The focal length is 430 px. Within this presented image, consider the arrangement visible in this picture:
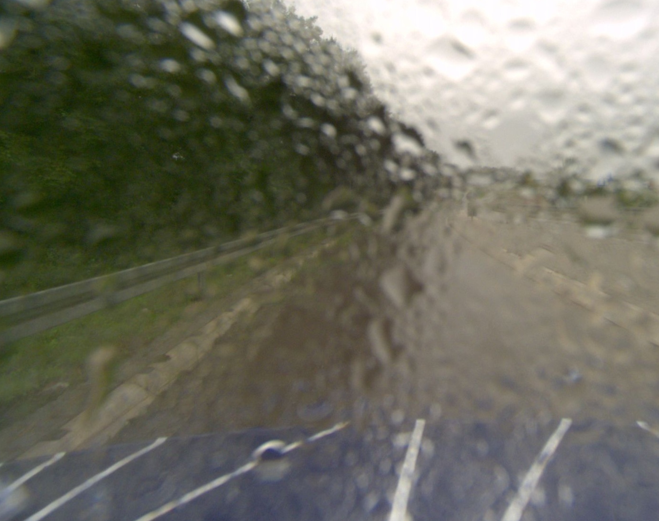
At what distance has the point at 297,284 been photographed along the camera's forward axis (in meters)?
9.04

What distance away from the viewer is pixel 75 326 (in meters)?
4.30

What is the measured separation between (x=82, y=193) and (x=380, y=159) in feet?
107

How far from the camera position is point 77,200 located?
13013mm

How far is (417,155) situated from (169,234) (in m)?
48.6

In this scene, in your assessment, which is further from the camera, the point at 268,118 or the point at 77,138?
the point at 268,118

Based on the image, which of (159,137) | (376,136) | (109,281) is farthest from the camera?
(376,136)

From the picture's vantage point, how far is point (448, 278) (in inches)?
327

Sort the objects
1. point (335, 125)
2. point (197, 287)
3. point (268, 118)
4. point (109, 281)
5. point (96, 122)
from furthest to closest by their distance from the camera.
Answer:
point (335, 125), point (268, 118), point (96, 122), point (109, 281), point (197, 287)

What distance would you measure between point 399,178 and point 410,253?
1804 inches

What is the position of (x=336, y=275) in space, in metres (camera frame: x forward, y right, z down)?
(9.87, 0.24, 0.32)

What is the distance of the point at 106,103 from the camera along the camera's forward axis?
12.5 meters

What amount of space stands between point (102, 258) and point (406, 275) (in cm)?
798

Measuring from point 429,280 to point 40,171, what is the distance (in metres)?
8.58

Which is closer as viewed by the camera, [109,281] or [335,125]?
[109,281]

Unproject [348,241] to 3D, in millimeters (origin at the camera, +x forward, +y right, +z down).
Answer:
(15840, 796, -678)

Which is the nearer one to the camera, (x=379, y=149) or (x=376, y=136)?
(x=376, y=136)

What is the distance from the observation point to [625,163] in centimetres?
2051

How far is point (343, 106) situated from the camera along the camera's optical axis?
25.8m

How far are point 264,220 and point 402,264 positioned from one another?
915cm

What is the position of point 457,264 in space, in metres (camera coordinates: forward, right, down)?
(10.01, 3.09, 0.12)

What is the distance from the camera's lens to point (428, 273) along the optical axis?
910 cm

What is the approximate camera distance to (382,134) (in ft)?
114
